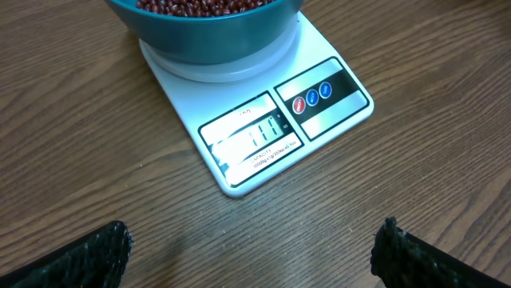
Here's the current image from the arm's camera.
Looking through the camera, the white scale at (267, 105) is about 215 millimetres away.
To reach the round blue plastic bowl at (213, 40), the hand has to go left.
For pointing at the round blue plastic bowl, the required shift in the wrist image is up.
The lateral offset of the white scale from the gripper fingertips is 9 millimetres right.
